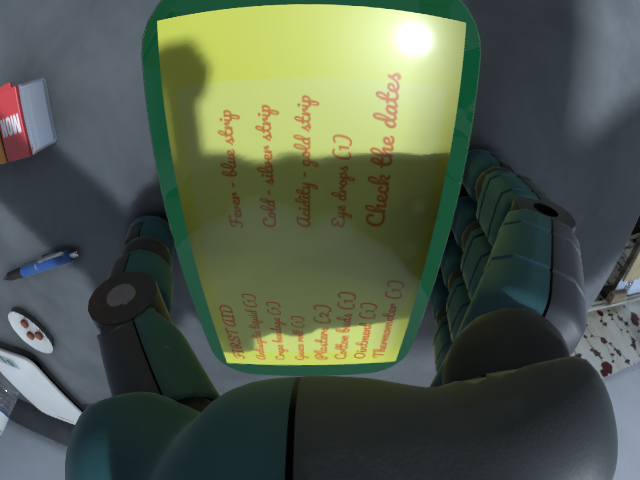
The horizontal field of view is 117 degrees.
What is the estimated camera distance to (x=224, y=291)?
18.9 cm

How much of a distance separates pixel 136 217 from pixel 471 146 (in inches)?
7.93

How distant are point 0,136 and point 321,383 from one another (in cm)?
21.4

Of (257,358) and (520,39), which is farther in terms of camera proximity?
(257,358)

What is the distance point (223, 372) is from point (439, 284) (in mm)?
206

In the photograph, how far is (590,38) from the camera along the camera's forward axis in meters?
0.109

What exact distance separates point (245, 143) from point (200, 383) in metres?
0.104

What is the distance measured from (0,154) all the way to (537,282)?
25.1 cm

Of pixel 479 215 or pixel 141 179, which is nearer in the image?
pixel 479 215

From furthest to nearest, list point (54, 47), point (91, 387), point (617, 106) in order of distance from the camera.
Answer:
1. point (91, 387)
2. point (617, 106)
3. point (54, 47)

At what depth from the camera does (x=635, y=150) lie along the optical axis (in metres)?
0.146

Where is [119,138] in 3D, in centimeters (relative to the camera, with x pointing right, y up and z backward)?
(-11.1, 5.6, -14.2)

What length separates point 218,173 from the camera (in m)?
0.146

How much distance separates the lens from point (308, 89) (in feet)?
0.411

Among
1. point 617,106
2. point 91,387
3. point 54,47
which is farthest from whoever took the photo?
point 91,387

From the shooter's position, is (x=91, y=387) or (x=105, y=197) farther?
(x=91, y=387)

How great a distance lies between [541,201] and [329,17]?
0.361 ft

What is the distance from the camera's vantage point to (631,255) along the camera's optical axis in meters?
0.596

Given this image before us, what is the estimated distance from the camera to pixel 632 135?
14.0cm

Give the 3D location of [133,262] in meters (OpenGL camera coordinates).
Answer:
(-0.083, -0.010, -0.122)

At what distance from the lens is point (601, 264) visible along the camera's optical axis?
8.24 inches

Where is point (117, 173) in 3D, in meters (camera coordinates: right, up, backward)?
(-0.119, 0.039, -0.154)

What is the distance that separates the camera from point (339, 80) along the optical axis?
12.3cm
